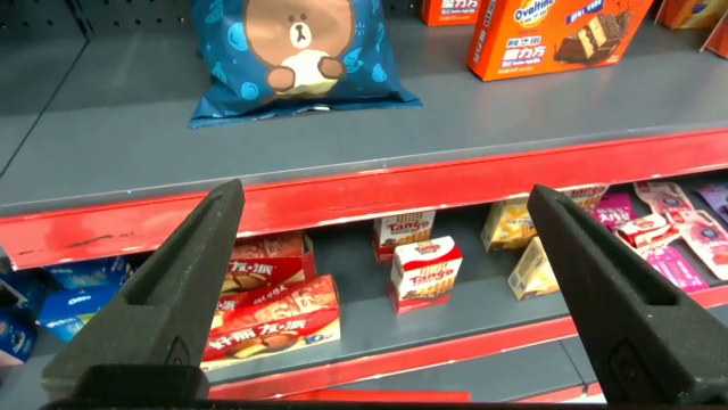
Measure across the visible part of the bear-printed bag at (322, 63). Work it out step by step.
True span: about 16.8 cm
Endpoints: (207, 63), (395, 63)
Apparent span = 395 - 207 = 188 px
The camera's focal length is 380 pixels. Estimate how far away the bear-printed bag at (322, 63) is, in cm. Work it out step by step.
Depth = focal length * true span / apparent span = 380 * 16.8 / 188 = 34.0 cm
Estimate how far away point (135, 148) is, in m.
0.319
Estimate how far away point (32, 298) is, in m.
0.616
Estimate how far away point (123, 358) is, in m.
0.066
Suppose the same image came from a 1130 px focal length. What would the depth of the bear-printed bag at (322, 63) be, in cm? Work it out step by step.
Depth = focal length * true span / apparent span = 1130 * 16.8 / 188 = 101.0 cm
